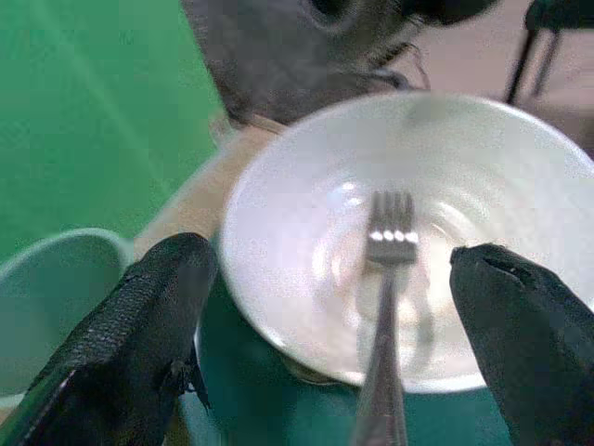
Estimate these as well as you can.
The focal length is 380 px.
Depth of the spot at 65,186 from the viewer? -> 9.0in
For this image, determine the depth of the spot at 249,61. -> 22.0in
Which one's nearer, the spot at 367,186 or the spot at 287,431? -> the spot at 287,431
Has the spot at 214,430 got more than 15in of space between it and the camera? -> no
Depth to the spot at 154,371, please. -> 2.7in
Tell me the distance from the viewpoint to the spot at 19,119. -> 7.9in
